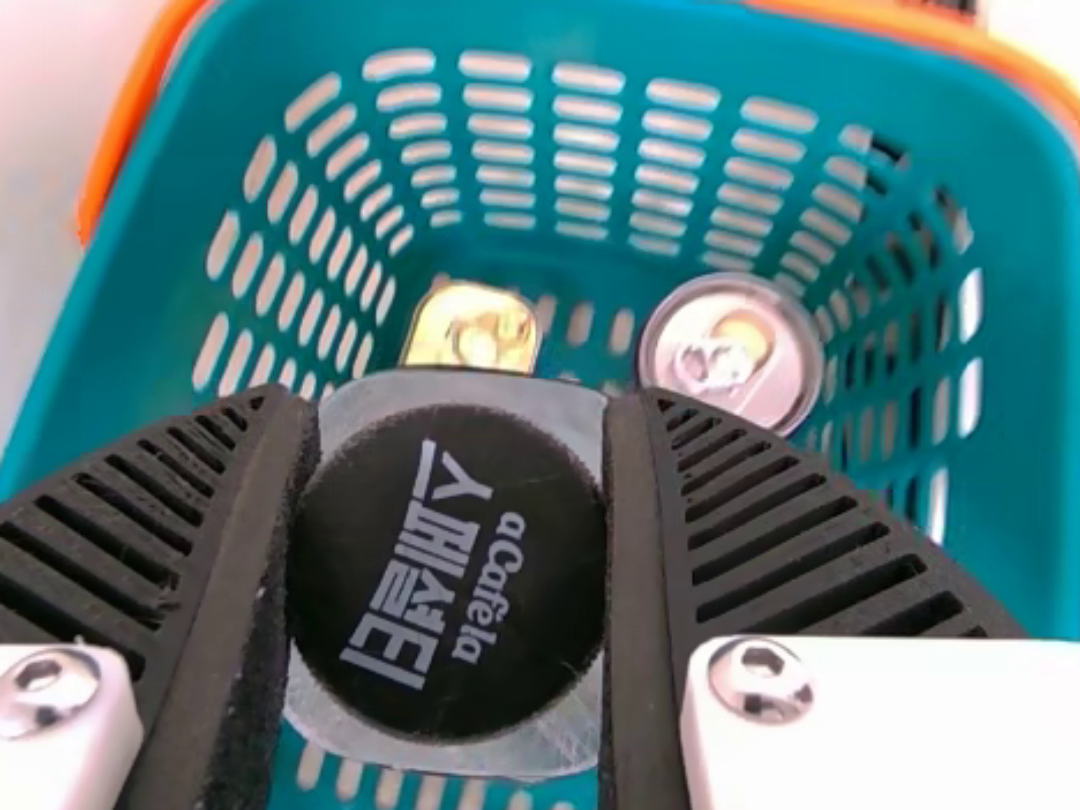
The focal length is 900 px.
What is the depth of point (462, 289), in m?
0.39
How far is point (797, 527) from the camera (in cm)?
9.3
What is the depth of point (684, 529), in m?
0.09
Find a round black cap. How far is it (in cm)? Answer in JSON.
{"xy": [448, 531], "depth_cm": 10.3}
